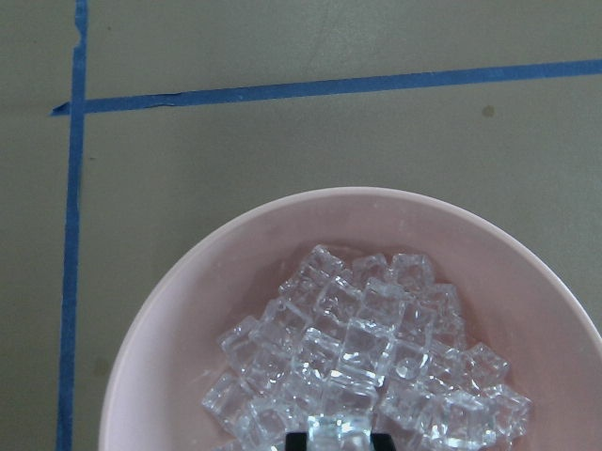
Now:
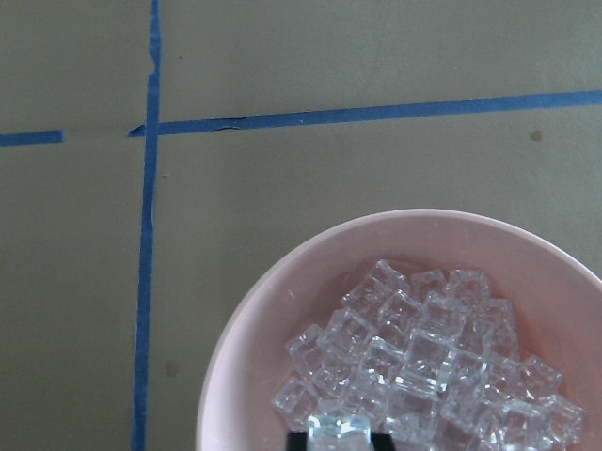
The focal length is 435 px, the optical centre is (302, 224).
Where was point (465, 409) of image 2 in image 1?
[405, 403]
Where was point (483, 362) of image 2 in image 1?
[424, 353]
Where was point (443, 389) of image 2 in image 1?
[380, 383]
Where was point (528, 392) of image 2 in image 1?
[473, 382]
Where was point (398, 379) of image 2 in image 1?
[334, 373]
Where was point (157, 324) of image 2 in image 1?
[84, 319]
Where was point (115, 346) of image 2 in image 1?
[38, 344]
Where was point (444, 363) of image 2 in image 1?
[384, 354]
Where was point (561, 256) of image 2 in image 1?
[500, 237]
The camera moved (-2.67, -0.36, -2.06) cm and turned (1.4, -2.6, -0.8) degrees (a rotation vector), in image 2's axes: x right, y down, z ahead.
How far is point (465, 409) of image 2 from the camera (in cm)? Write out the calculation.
In image 1: (405, 403)
Lens distortion: small
With the camera's turn undone = (405, 403) rotated by (-1.4, 2.6, 0.8) degrees = (425, 419)
Disparity in x = 425 - 465 = -40 px
Pixels from centre = 425 - 302 = 123 px
Depth = (focal length * move right - pixels from centre * move ahead) / disparity = (435 * (-2.67) - 123 * (-2.06)) / (-40) = (-1161.45 - (-253.38)) / (-40) = -908.07 / (-40) = 22.7 cm
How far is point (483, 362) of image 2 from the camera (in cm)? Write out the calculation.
In image 1: (424, 353)
Lens distortion: small
With the camera's turn undone = (424, 353) rotated by (-1.4, 2.6, 0.8) degrees = (445, 368)
Disparity in x = 445 - 483 = -38 px
Pixels from centre = 445 - 302 = 143 px
Depth = (focal length * move right - pixels from centre * move ahead) / disparity = (435 * (-2.67) - 143 * (-2.06)) / (-38) = (-1161.45 - (-294.58)) / (-38) = -866.87 / (-38) = 22.8 cm
